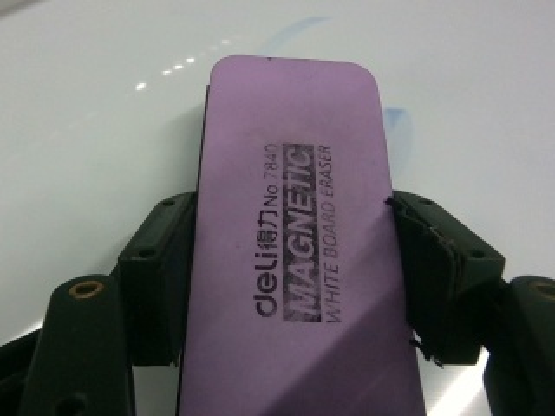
1. Please report the distance between the lens and pixel 14,87.
around 13.6 centimetres
2. Please give distance of pixel 14,96 from pixel 314,311.
around 13.5 centimetres
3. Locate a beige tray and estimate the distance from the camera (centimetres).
no beige tray visible
4. Say how far pixel 176,40 is from the pale blue trace near 401,130.
around 9.8 centimetres
